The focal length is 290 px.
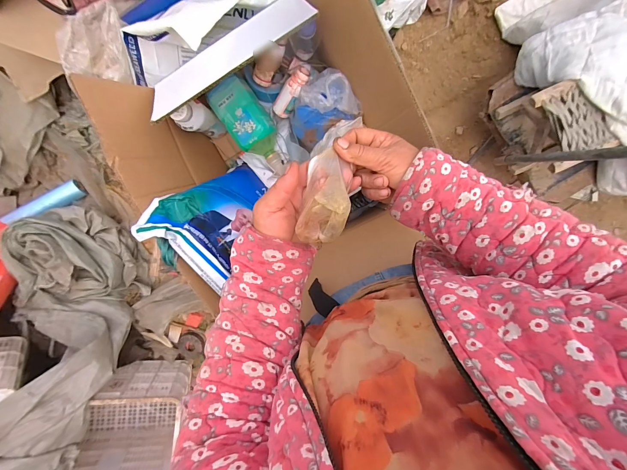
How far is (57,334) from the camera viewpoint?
3.718 feet

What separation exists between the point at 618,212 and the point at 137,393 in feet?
6.712

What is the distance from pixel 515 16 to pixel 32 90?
177.1cm

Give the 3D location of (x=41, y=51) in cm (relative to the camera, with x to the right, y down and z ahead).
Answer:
(-83.3, -56.1, 89.9)

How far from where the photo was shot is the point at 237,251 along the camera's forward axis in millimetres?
335

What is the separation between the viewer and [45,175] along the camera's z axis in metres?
1.236

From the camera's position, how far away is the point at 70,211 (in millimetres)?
1085

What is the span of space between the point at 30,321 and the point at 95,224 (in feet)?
1.427

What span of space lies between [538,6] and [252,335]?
146.1 centimetres

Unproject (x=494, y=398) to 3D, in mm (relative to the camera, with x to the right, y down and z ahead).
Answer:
(113, 102, 183)

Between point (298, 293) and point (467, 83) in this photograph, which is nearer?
point (298, 293)

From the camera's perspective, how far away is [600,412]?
0.161 meters

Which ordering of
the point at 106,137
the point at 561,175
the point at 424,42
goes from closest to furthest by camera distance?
the point at 106,137, the point at 561,175, the point at 424,42

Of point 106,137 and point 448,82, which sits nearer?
point 106,137

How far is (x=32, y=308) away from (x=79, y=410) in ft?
1.457

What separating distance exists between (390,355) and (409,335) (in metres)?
0.028

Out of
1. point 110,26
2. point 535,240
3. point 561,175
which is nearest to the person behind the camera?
point 535,240

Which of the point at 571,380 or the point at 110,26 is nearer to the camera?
the point at 571,380

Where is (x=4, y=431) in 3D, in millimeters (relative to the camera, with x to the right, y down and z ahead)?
(-935, 595, 890)

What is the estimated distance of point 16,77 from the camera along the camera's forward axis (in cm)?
104.3

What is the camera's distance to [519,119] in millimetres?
932

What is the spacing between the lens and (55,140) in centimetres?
118.9

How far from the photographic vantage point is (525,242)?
29.5 centimetres
